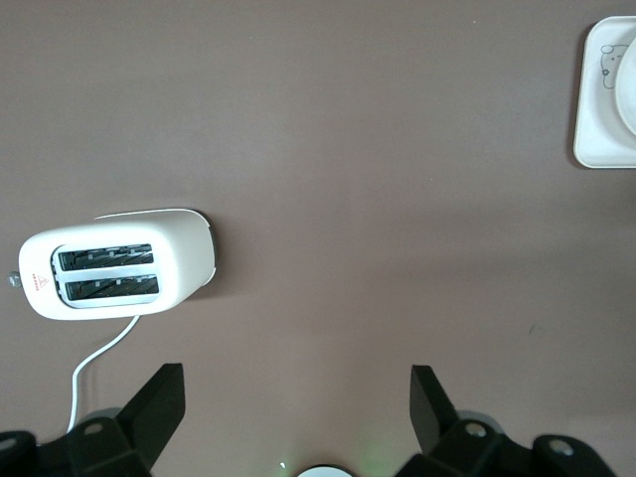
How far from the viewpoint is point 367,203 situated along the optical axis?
2.080 feet

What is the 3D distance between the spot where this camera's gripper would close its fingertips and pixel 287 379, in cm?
56.3

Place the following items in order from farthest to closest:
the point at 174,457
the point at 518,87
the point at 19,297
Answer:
1. the point at 174,457
2. the point at 19,297
3. the point at 518,87

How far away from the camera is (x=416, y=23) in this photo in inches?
23.01

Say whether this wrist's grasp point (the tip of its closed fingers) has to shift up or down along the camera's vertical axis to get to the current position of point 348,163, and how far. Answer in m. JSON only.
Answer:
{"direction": "up", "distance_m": 0.191}

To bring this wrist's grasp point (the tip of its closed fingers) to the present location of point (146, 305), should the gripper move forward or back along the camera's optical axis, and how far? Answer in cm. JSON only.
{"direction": "forward", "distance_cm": 34.4}

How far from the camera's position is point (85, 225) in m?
0.52

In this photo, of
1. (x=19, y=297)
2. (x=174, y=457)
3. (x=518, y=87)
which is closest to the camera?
(x=518, y=87)

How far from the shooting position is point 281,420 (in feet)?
2.33

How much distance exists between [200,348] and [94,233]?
0.29m

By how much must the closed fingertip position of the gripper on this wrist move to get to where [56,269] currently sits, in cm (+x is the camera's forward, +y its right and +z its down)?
(34.0, -34.0, -2.7)

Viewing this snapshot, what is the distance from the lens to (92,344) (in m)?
0.69

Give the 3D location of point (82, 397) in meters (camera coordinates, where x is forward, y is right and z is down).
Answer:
(0.715, -0.446, 0.289)

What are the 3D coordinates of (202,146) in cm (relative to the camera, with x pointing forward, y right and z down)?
(62.7, -19.4, -15.7)

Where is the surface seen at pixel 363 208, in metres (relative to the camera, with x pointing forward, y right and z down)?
(0.636, 0.069, -0.057)

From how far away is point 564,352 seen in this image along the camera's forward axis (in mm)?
667

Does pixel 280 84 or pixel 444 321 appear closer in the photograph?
pixel 280 84

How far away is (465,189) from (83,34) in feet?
2.15

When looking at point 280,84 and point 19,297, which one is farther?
point 19,297

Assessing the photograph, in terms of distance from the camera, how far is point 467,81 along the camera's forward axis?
1.957ft

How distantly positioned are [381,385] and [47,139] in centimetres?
70.8

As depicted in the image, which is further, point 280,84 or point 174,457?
point 174,457

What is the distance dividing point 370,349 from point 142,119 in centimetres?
54.4

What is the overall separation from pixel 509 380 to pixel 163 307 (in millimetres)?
592

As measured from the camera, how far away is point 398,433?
706 mm

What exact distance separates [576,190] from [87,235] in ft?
2.40

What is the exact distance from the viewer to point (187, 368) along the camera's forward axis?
27.47 inches
